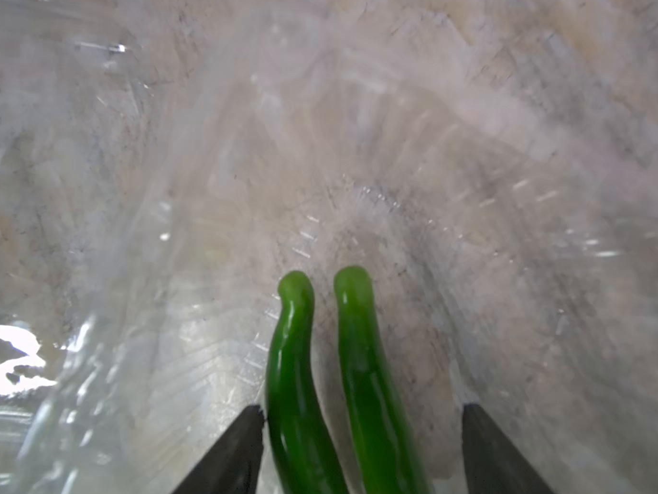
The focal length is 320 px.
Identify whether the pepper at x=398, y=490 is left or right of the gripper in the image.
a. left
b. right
b
